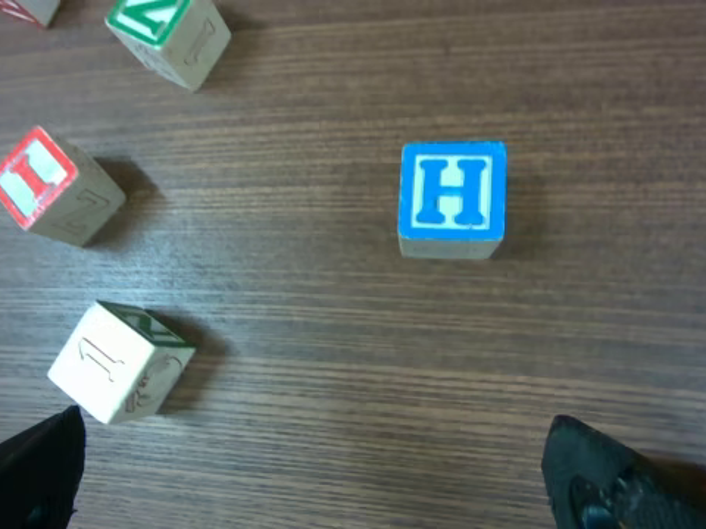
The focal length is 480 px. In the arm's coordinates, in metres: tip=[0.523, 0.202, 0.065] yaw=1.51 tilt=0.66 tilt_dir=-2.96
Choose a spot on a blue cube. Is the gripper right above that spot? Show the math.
Blue cube: pixel (452, 204)
Going straight down, the gripper lands at: (353, 406)
Gap right in the image ~ 0.033 m
Gap up in the image ~ 0.061 m
Image right, in the arm's axes = (cos(yaw), sin(yaw)) = (cos(1.51), sin(1.51)) = (0.061, 0.998)
Image up, in the arm's axes = (-sin(yaw), cos(yaw)) = (-0.998, 0.061)
Move = gap right * image right + gap up * image up = 0.033 * (0.061, 0.998) + 0.061 * (-0.998, 0.061) = (-0.059, 0.037) m
Goal = tip + move = (0.523, 0.202) + (-0.059, 0.037) = (0.464, 0.239) m
Distance to move = sqrt((-0.059)**2 + 0.037**2) = 0.070 m
Lined up (within 0.02 m)? 0.070 >= 0.02, so no
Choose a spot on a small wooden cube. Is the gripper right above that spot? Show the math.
Small wooden cube: pixel (59, 196)
Going straight down, the gripper lands at: (353, 406)
Gap right in the image ~ -0.103 m
Gap up in the image ~ 0.073 m
Image right, in the arm's axes = (cos(yaw), sin(yaw)) = (cos(1.51), sin(1.51)) = (0.061, 0.998)
Image up, in the arm's axes = (-sin(yaw), cos(yaw)) = (-0.998, 0.061)
Move = gap right * image right + gap up * image up = -0.103 * (0.061, 0.998) + 0.073 * (-0.998, 0.061) = (-0.079, -0.098) m
Goal = tip + move = (0.523, 0.202) + (-0.079, -0.098) = (0.444, 0.104) m
Distance to move = sqrt((-0.079)**2 + (-0.098)**2) = 0.126 m
Lined up (within 0.02 m)? 0.126 >= 0.02, so no
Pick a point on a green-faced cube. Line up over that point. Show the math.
Green-faced cube: pixel (174, 31)
Going straight down, the gripper lands at: (353, 406)
Gap right in the image ~ -0.061 m
Gap up in the image ~ 0.134 m
Image right, in the arm's axes = (cos(yaw), sin(yaw)) = (cos(1.51), sin(1.51)) = (0.061, 0.998)
Image up, in the arm's axes = (-sin(yaw), cos(yaw)) = (-0.998, 0.061)
Move = gap right * image right + gap up * image up = -0.061 * (0.061, 0.998) + 0.134 * (-0.998, 0.061) = (-0.137, -0.053) m
Goal = tip + move = (0.523, 0.202) + (-0.137, -0.053) = (0.386, 0.149) m
Distance to move = sqrt((-0.137)**2 + (-0.053)**2) = 0.147 m
Already lined up (within 0.02 m)? 0.147 >= 0.02, so no
